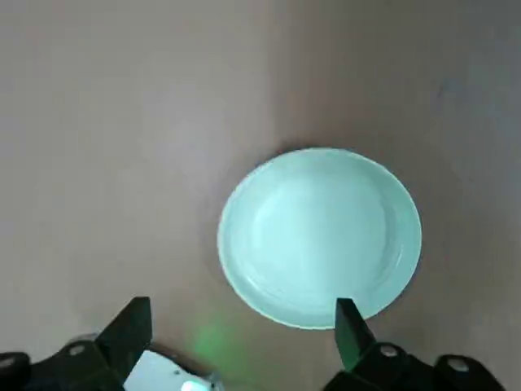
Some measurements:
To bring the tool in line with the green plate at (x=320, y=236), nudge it right.
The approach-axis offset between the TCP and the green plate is 166 millimeters.
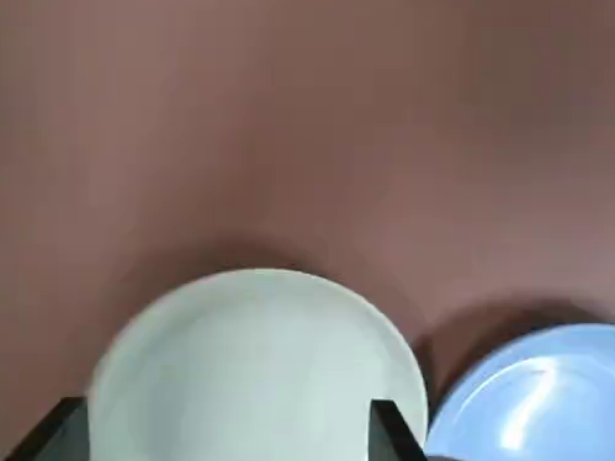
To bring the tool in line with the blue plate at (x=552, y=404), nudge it right.
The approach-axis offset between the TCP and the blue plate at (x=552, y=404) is 160 millimeters.
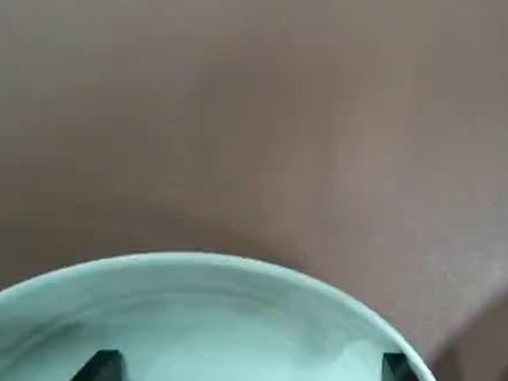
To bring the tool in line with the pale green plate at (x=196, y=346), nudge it left.
